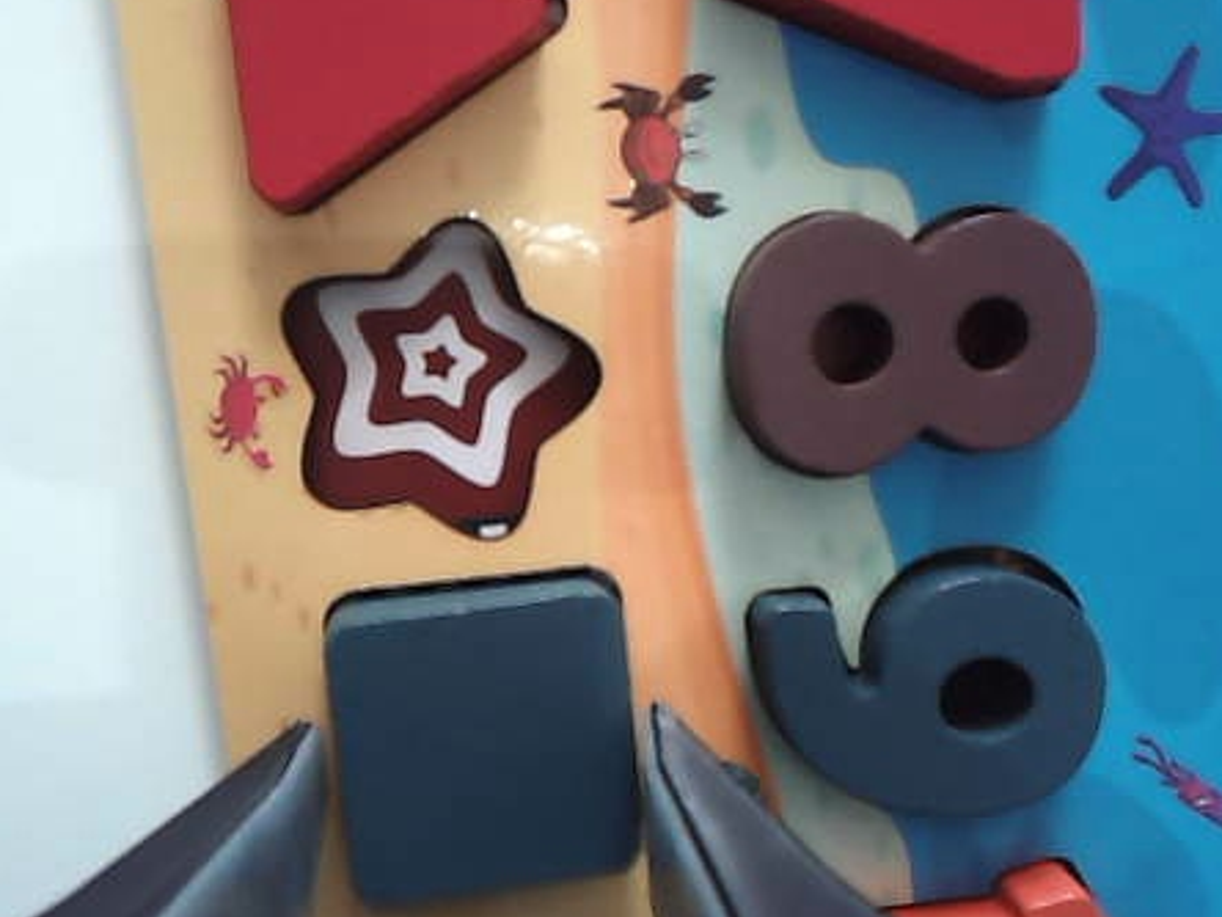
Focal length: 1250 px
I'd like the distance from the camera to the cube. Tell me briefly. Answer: Looks like 12.7 cm.
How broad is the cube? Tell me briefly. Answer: Maybe 3.0 cm.
